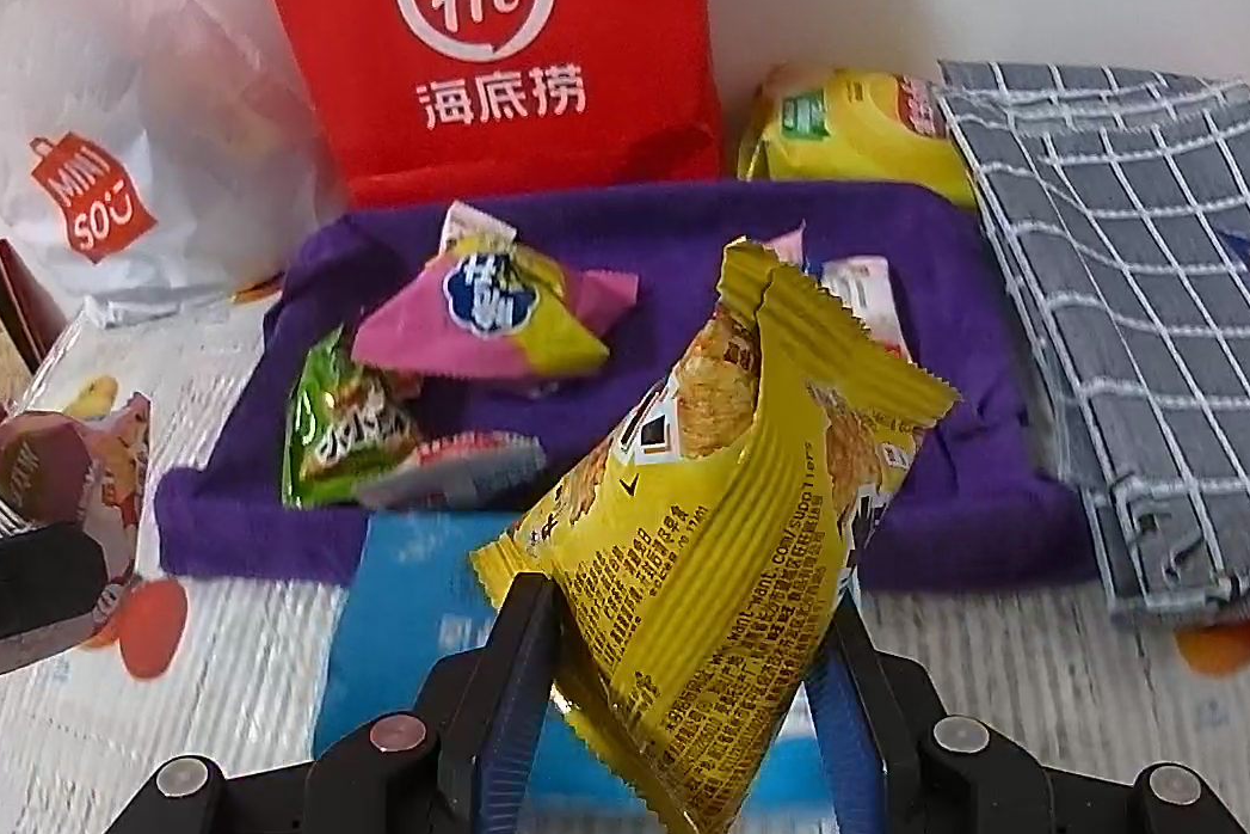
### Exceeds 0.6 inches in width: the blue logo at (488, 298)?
Yes

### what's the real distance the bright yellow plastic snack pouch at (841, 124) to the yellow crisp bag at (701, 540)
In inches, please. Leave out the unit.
14

